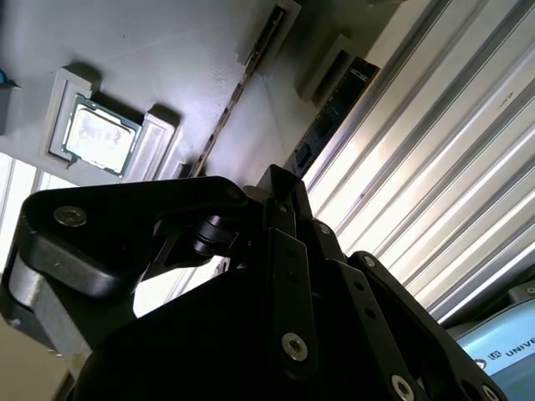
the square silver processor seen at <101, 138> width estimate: 1.4 in
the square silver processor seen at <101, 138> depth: 7.3 in
